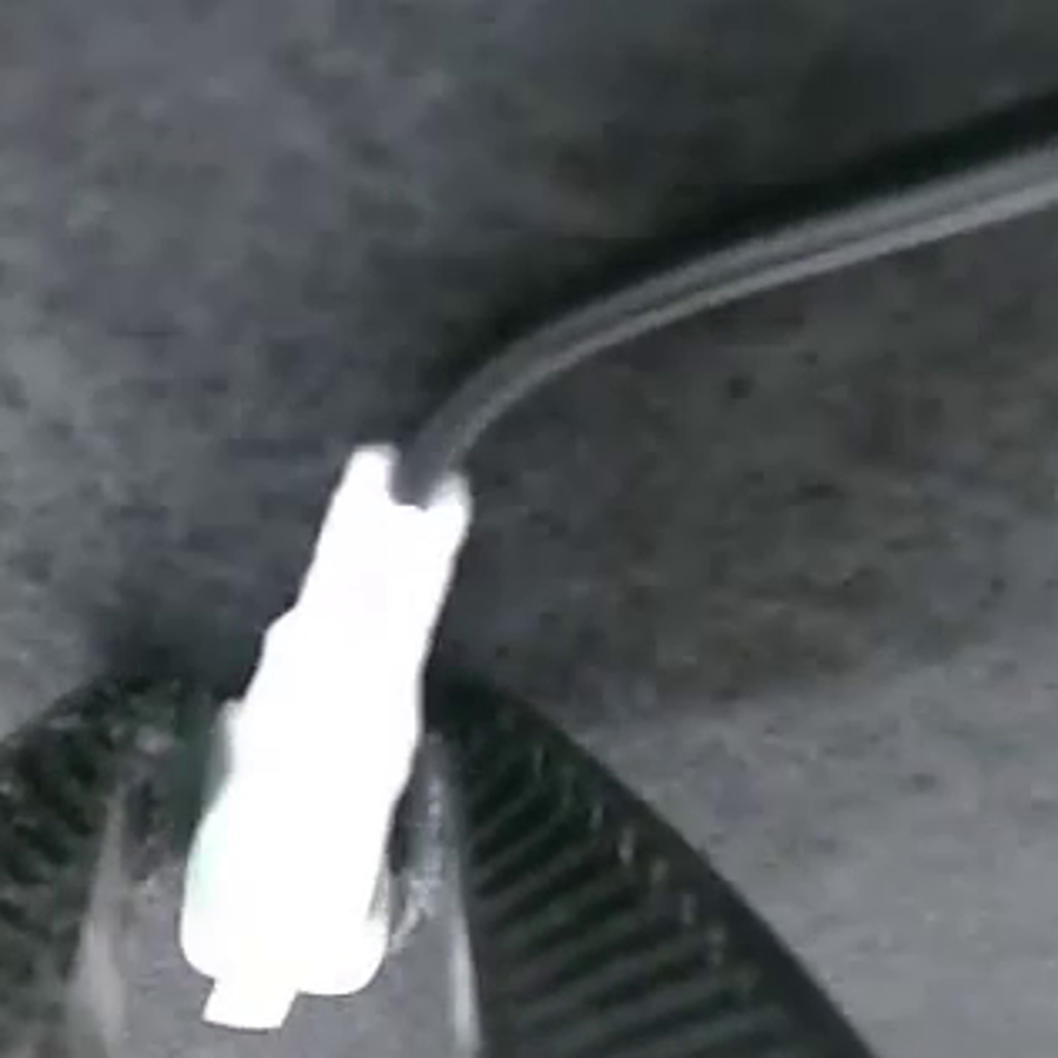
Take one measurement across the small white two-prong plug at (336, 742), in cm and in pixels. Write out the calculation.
Real span ≈ 1.6 cm
Edges: (222, 719), (413, 758)
Span in pixels = √((413 - 222)² + (758 - 719)²) = 195 px
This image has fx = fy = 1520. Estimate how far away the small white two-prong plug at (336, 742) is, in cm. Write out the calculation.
Distance = focal length × real span / span in pixels = 1520 × 1.6 / 195 = 12.5 cm
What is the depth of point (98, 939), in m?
0.10
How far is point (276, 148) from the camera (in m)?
0.08
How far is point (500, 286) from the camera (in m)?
0.09
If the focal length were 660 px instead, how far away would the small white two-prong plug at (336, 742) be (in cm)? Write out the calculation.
Distance = focal length × real span / span in pixels = 660 × 1.6 / 195 = 5.4 cm
